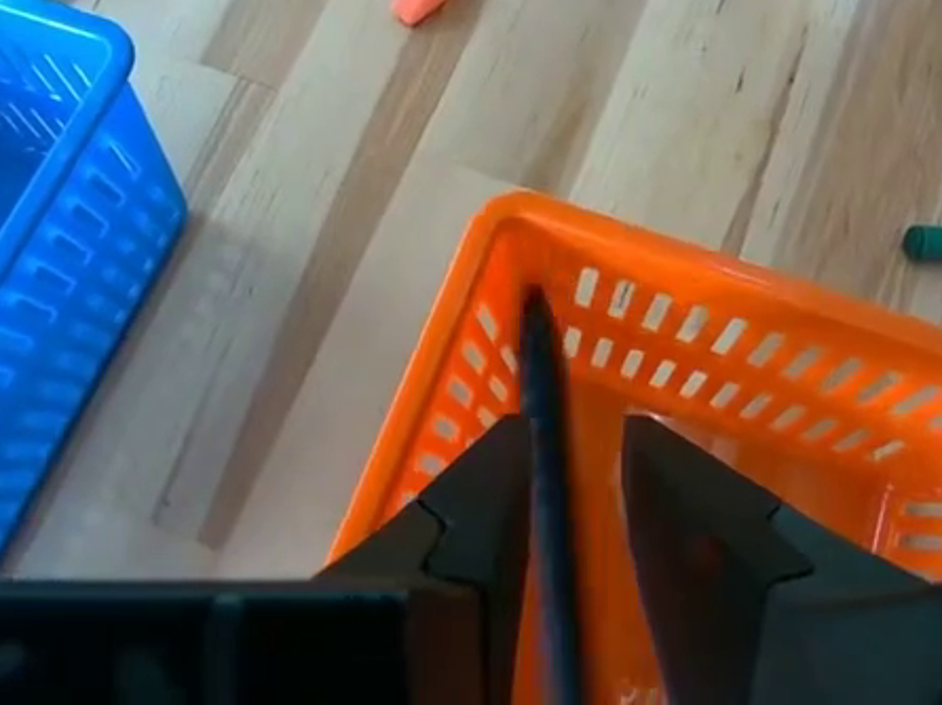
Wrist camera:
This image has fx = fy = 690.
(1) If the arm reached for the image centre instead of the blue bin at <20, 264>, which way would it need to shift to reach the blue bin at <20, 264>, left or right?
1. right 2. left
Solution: 2
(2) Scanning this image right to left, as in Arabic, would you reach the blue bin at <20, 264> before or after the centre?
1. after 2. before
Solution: 1
